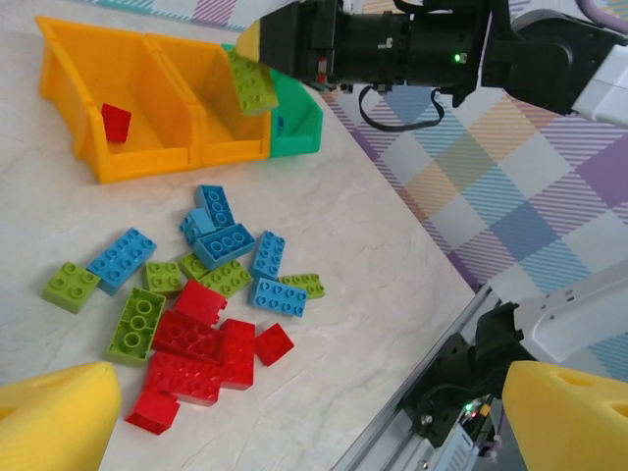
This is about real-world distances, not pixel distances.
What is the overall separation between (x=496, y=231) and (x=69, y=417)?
0.802 m

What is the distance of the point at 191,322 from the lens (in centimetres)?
36.4

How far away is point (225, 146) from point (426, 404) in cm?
41.6

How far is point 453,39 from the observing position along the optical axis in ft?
0.963

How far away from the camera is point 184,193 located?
473 mm

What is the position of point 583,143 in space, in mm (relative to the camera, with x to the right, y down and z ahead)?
(459, -155, 636)

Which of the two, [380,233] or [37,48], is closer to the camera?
[37,48]

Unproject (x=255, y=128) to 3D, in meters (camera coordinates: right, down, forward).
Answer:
(-0.075, -0.156, 0.551)

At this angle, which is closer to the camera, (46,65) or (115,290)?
(115,290)

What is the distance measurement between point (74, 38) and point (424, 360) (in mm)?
596

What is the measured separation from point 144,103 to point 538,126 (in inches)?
25.20

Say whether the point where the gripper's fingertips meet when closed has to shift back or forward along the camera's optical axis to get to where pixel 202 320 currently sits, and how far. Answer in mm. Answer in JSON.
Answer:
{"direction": "forward", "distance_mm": 270}

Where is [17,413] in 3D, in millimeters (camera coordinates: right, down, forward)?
(-51, 31, 66)

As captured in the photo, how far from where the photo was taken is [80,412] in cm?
7.9

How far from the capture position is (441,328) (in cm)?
61.7

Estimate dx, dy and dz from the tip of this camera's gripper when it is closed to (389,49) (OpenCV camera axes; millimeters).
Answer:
(64, -186, 216)

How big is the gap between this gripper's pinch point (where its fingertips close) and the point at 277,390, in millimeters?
330

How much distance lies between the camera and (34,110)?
1.377 ft

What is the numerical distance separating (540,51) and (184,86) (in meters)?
0.369

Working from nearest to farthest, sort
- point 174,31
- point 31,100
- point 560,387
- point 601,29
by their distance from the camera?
point 560,387, point 601,29, point 31,100, point 174,31

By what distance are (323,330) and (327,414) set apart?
0.324 ft

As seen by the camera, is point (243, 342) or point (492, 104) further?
point (492, 104)

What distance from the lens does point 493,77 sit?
284 mm

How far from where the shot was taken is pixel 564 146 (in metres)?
0.654

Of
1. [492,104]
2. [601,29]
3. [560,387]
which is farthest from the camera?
[492,104]

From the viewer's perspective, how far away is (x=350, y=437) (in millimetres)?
415

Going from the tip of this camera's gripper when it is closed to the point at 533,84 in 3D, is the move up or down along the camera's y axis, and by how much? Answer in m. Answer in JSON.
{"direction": "up", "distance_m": 0.145}
